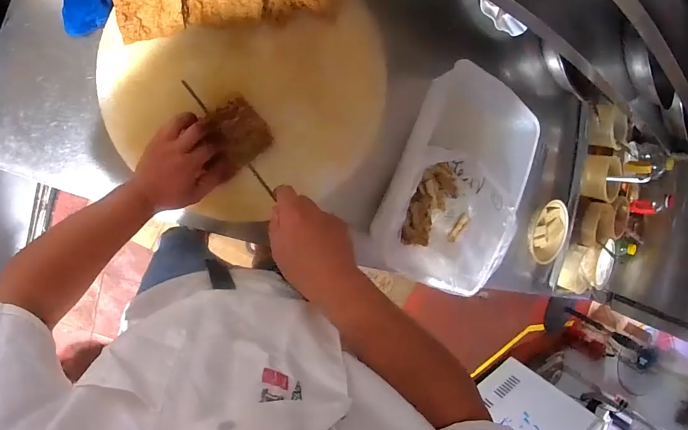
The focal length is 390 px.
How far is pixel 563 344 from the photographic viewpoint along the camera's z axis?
2544 mm

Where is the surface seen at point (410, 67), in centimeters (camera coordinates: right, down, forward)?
(15.3, -30.1, 77.0)

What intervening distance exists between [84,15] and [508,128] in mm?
819

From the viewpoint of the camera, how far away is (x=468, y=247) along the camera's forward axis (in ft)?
2.67

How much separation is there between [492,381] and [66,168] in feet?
8.02

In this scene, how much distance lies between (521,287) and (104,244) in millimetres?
1058

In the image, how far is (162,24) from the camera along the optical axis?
44.6cm

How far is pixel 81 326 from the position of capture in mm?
1372

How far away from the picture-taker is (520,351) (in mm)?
2401

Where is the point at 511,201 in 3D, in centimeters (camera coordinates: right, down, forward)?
(37.4, -1.6, 79.3)

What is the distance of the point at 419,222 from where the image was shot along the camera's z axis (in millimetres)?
761

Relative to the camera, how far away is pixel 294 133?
60.4cm

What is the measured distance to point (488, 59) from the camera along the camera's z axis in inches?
35.34

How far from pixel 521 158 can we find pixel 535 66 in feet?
1.24

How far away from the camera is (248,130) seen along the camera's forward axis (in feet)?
1.79

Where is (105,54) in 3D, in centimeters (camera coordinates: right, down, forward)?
(-33.9, -23.3, 44.6)

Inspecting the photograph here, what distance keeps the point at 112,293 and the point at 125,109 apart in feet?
3.86
